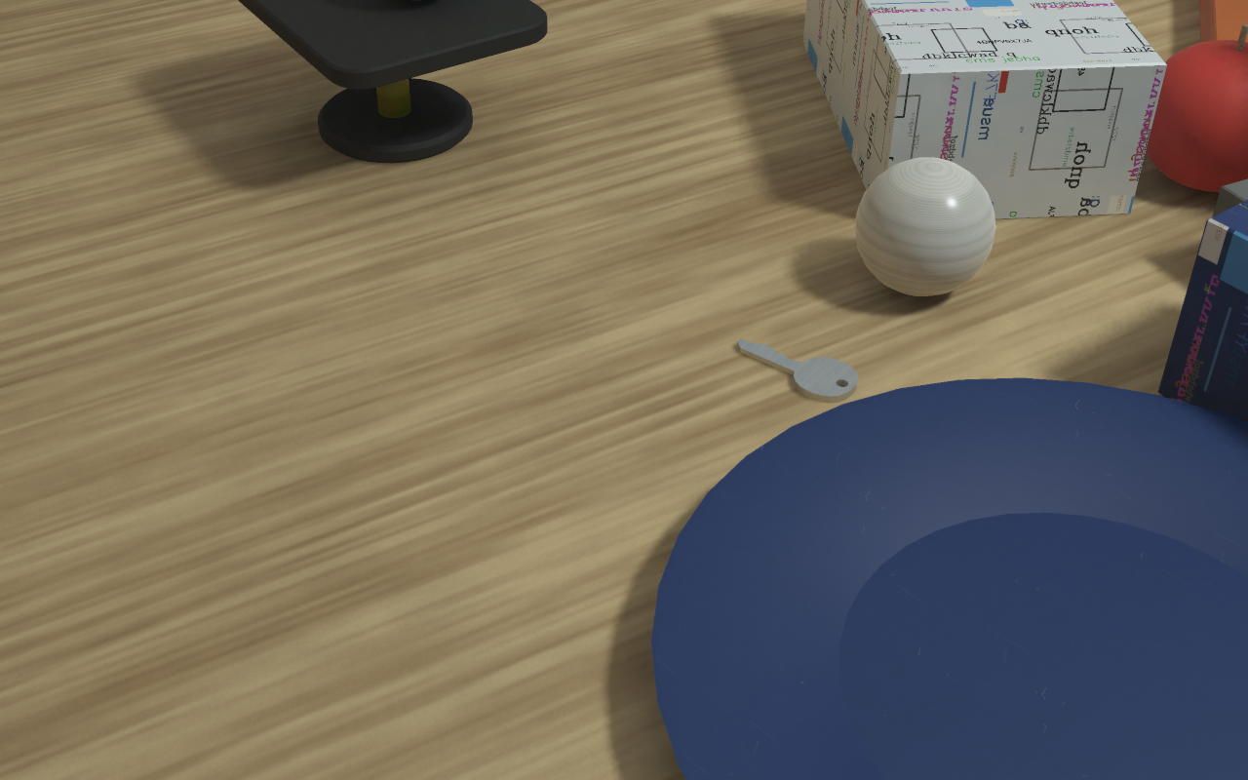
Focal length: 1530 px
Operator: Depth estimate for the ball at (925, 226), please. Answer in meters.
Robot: 0.519 m
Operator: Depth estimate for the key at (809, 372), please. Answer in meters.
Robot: 0.510 m
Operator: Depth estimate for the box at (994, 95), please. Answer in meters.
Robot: 0.560 m
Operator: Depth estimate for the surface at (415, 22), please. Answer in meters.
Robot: 0.590 m
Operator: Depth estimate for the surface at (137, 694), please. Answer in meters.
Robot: 0.402 m
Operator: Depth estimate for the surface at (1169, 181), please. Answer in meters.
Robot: 0.619 m
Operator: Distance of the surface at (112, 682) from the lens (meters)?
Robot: 0.405 m
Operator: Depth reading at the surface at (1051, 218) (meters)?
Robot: 0.595 m
